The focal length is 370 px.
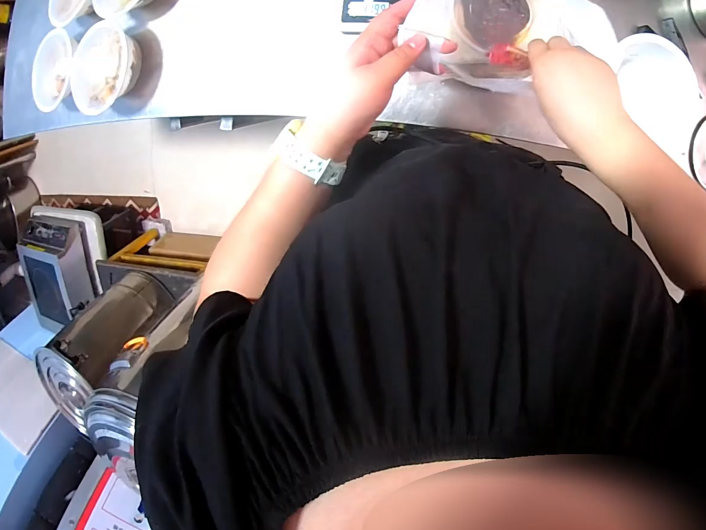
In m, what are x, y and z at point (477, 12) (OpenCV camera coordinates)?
(0.124, -0.283, 0.331)

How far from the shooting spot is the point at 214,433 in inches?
6.54

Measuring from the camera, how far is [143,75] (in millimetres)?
549

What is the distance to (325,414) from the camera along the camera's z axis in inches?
6.61

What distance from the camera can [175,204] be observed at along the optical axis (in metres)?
1.459

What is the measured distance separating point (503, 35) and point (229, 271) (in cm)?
39.2

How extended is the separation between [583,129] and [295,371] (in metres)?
0.277

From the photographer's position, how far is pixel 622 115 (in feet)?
0.747

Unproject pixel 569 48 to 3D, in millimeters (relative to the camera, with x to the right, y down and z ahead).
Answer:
(183, -197, 251)

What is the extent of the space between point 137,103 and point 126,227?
137.2cm

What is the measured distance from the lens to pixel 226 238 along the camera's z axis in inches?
14.35

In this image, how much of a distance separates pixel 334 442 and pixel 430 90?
48.6cm

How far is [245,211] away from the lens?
13.84 inches

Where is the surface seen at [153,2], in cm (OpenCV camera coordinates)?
(-39.6, -44.9, 47.8)

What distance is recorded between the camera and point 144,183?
145.9 centimetres

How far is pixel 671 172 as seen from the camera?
0.721 ft
